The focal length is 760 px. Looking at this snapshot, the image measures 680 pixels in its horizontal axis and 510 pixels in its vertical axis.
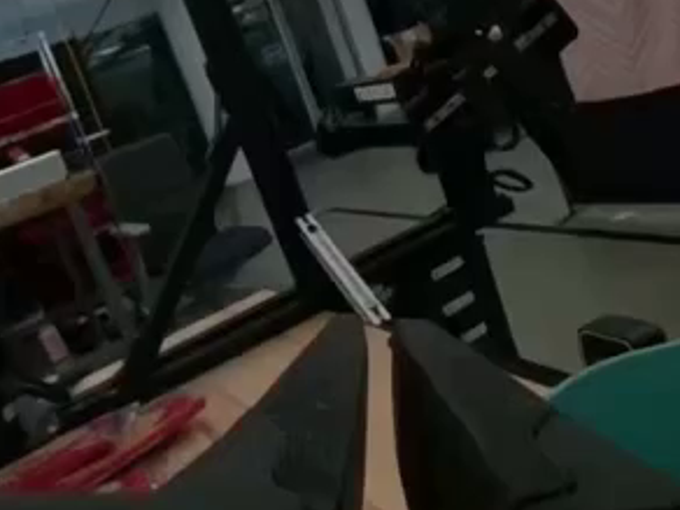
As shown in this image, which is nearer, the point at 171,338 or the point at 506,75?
the point at 506,75

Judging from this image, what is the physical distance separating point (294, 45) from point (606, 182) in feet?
8.161

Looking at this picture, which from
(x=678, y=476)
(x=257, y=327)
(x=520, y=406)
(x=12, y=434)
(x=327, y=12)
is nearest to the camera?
(x=520, y=406)

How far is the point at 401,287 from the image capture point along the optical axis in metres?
0.893

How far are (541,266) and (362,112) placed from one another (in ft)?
8.681

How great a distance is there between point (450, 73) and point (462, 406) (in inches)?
27.89

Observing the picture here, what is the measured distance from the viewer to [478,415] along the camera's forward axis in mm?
76

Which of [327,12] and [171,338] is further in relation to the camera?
[327,12]

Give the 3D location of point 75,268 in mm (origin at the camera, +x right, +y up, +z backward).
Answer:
(-1132, -58, -3201)

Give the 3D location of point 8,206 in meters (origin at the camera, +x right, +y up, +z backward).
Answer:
(-1.121, 0.166, -2.507)

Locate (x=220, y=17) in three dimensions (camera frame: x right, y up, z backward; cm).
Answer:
(-12.5, 24.7, -76.9)

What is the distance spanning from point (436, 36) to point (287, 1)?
450.8 centimetres

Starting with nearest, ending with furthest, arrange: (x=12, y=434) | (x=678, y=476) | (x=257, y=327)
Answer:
1. (x=678, y=476)
2. (x=12, y=434)
3. (x=257, y=327)

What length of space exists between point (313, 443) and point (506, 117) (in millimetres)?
724

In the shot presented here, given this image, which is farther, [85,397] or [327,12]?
[327,12]

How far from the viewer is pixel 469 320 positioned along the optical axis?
3.012 ft

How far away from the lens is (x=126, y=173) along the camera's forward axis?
11.477 feet

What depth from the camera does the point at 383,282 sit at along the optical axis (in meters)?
0.886

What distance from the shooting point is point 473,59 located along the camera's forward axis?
740 mm

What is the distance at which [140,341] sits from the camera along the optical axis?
0.776 m

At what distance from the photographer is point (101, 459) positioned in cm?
63.3

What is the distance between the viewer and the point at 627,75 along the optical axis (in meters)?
2.678
